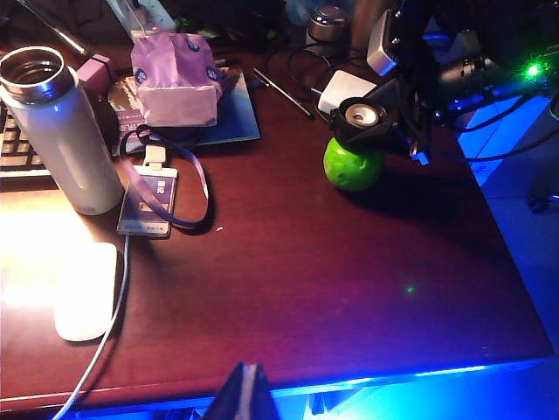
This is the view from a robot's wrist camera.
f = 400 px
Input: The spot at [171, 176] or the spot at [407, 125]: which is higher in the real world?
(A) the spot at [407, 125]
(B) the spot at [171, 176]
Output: A
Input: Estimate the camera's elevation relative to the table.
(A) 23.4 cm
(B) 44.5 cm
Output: B
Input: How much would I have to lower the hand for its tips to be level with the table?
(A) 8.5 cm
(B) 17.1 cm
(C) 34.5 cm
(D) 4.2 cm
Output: C
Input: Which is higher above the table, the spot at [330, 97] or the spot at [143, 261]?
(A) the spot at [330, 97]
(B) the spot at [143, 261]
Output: A
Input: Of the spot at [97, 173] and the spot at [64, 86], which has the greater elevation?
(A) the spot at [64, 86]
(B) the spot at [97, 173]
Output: A
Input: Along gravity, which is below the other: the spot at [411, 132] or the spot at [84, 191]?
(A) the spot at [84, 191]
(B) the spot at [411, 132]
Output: A
